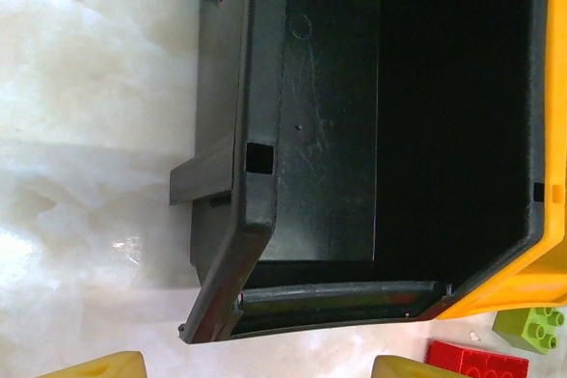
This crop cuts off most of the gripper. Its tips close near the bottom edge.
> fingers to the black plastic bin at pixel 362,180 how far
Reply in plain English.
Something like 5 inches.
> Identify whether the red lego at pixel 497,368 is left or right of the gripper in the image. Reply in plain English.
Should be right.
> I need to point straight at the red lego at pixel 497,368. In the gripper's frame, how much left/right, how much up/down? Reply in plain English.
The gripper should go 6 inches to the right and 4 inches down.
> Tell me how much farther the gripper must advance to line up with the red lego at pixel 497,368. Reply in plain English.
Close to 4 inches.
